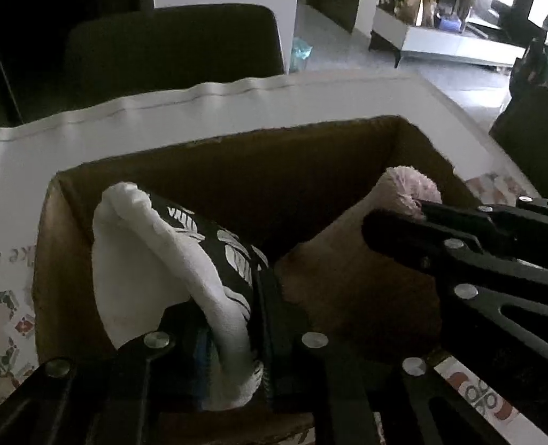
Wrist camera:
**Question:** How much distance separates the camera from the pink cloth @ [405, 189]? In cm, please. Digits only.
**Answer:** 13.8

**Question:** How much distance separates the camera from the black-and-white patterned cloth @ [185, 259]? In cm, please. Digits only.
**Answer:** 9.2

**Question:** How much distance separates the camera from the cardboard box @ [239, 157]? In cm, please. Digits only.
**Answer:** 19.0

